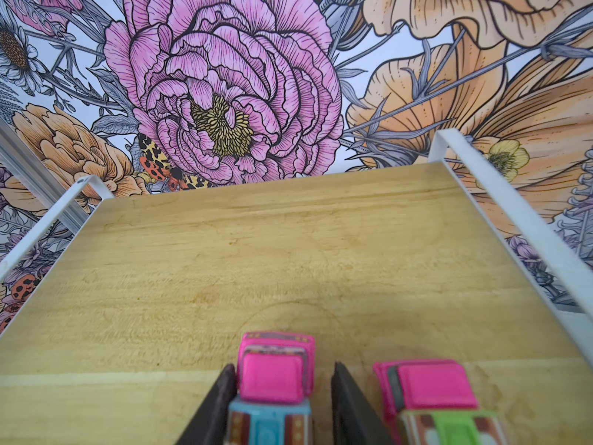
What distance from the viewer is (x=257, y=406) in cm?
7.1

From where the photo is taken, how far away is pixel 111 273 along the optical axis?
158 mm

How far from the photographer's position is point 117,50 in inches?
13.40

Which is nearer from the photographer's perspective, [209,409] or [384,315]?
[209,409]

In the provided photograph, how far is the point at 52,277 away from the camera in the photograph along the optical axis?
160 mm

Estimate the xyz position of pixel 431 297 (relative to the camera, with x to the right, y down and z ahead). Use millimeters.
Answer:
(67, 35, 127)

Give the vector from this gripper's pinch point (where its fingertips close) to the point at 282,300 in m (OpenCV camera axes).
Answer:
(-0.002, -0.015, 0.041)

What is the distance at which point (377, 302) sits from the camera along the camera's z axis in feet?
0.42

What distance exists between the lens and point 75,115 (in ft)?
1.40

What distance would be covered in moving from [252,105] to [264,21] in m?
0.09

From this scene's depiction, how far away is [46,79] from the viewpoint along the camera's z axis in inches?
15.39

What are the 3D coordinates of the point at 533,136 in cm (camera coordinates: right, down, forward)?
(27.0, -9.1, 30.5)

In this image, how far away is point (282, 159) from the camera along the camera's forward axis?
1.301 ft

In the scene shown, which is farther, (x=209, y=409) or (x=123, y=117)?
(x=123, y=117)

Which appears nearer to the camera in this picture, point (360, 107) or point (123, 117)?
point (360, 107)

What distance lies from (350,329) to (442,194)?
11.3 centimetres

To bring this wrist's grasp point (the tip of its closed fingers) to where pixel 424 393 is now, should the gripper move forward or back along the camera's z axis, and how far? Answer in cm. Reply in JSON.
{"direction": "back", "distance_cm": 1.8}

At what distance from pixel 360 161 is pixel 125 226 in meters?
0.30

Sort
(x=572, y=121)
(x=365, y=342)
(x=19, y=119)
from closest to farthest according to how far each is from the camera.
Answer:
(x=365, y=342)
(x=572, y=121)
(x=19, y=119)

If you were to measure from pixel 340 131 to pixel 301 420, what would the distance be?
33.2 centimetres

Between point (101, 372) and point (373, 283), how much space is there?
144mm

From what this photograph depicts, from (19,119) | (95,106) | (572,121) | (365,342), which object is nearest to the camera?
(365,342)

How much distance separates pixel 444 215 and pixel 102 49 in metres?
0.46

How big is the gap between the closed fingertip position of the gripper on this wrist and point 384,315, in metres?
0.06

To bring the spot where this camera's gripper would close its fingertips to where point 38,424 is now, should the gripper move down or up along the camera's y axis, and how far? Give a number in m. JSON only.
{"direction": "down", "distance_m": 0.030}

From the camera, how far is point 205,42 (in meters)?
0.31

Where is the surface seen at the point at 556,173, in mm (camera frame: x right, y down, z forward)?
(317, -55, 326)
